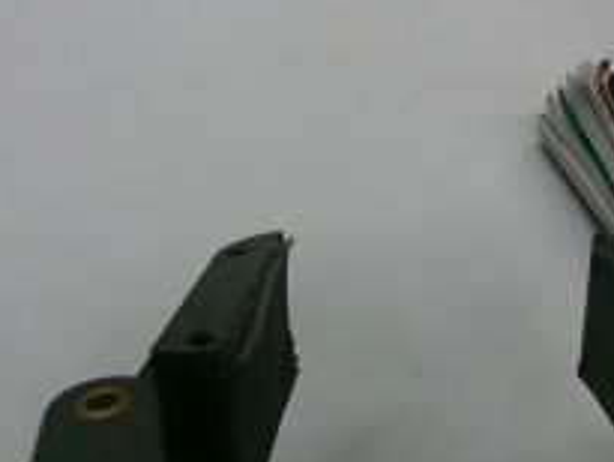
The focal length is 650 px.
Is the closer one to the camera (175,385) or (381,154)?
(175,385)

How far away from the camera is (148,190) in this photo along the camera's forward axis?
0.179 metres

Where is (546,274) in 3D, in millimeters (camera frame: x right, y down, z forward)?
(57, 10, 150)

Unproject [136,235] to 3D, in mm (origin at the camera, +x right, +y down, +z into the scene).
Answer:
(-42, 1, 168)

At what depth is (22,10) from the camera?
251 mm

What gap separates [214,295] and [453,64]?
157 mm

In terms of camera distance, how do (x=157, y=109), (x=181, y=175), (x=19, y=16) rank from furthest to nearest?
(x=19, y=16) → (x=157, y=109) → (x=181, y=175)

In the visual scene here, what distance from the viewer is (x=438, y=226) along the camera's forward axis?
0.163 metres

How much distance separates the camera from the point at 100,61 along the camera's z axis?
224 millimetres

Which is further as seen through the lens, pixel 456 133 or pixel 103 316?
pixel 456 133

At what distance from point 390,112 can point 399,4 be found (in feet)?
0.225

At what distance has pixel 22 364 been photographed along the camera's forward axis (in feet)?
0.470

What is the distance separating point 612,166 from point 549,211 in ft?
0.073

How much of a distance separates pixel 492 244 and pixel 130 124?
0.112 metres

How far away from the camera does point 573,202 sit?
0.166 m

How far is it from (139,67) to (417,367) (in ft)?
0.465

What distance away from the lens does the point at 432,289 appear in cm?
14.9

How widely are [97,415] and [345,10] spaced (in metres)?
0.204

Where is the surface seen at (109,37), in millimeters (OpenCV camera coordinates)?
(-67, -67, 234)

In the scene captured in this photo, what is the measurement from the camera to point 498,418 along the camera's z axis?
126mm

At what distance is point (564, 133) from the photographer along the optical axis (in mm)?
163

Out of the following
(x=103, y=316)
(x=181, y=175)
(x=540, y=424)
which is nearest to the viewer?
(x=540, y=424)

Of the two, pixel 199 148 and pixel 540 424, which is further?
pixel 199 148
